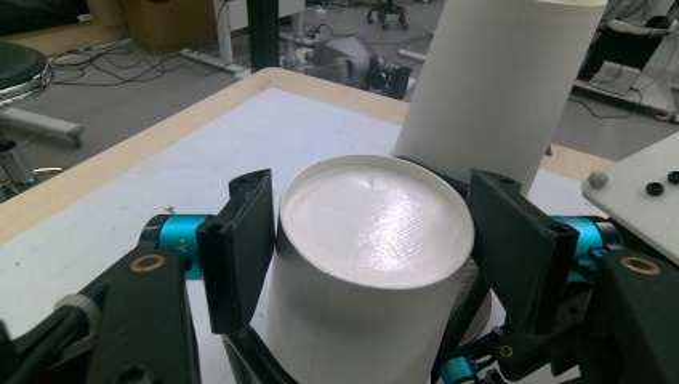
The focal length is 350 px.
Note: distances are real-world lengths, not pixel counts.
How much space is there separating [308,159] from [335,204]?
0.287 metres

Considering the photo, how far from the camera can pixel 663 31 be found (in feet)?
6.953

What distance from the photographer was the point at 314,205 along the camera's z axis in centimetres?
9.1

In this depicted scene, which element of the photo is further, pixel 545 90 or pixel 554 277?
pixel 545 90

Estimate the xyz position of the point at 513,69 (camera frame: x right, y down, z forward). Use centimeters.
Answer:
(6.2, -4.4, 12.4)

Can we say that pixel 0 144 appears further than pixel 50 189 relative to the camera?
Yes

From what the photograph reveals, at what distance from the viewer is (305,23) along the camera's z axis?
9.454ft

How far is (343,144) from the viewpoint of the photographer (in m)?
0.404

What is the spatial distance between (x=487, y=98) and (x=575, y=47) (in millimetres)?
34

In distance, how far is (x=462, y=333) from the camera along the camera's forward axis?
0.155 meters

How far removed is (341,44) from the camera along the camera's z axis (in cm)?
187.6

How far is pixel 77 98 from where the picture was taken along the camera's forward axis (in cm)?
169.1

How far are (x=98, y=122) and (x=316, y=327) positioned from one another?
1852 mm

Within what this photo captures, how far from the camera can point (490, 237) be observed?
87 mm

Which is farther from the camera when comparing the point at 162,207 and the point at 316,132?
the point at 316,132

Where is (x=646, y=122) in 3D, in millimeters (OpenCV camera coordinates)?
(1933, -440, 2176)

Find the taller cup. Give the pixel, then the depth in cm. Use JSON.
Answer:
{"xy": [502, 79], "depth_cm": 12.7}

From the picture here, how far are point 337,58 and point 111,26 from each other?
1.519 meters
